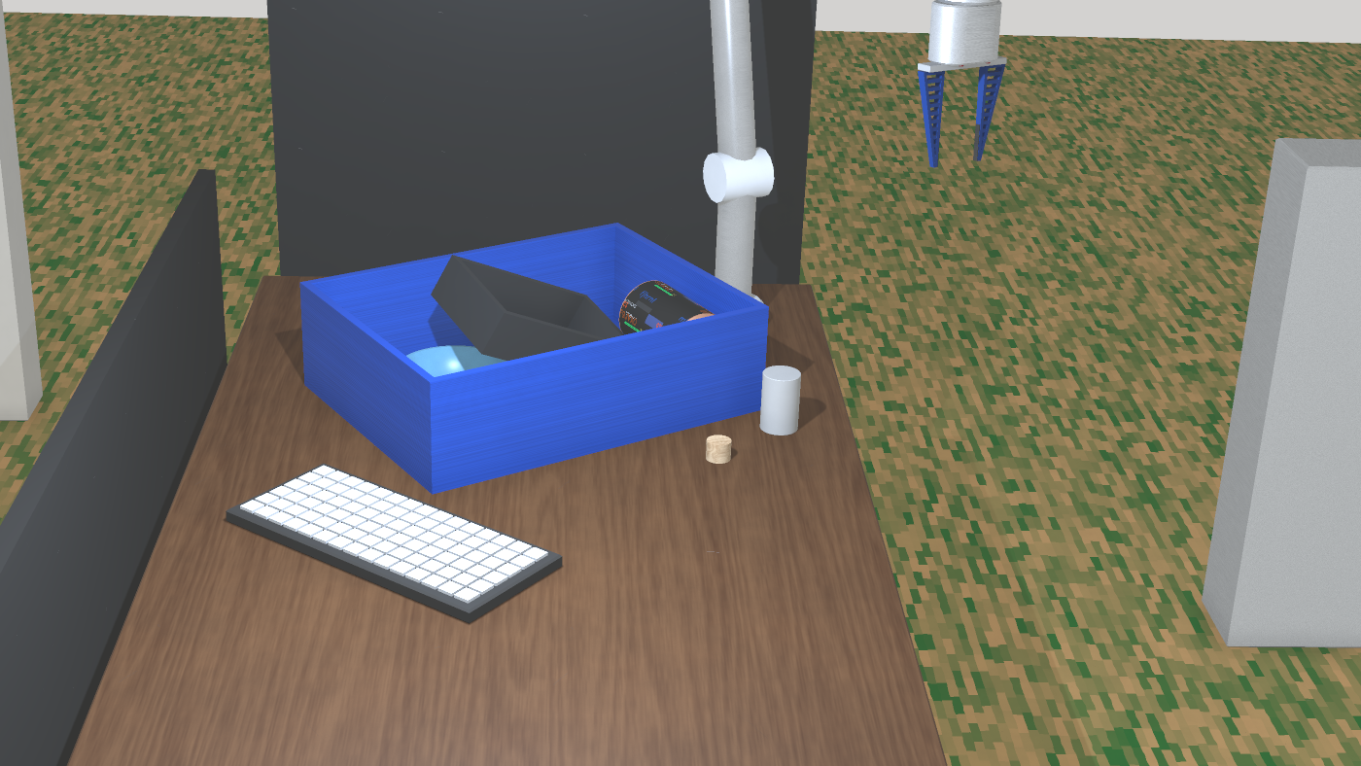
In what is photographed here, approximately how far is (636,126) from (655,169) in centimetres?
6.4

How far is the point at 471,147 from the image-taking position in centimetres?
265.4

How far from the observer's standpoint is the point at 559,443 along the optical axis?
2.040m

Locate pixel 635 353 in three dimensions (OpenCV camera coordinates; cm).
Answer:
(-4.6, -3.0, 205.3)

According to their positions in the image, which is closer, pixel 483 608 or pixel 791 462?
pixel 483 608

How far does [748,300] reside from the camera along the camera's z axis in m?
2.147

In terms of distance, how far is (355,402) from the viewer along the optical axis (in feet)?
6.854

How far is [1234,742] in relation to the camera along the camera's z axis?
115.26 inches

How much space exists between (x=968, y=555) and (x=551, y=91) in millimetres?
1224

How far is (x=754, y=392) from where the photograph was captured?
2165 mm

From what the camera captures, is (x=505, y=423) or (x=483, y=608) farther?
(x=505, y=423)

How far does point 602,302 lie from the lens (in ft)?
7.795

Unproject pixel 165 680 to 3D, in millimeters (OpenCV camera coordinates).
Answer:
(-422, 244, 1655)

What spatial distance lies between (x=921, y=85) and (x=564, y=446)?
20.17 inches

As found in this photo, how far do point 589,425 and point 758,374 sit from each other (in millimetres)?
212

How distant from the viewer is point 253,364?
7.366 feet

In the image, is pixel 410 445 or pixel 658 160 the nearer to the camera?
pixel 410 445
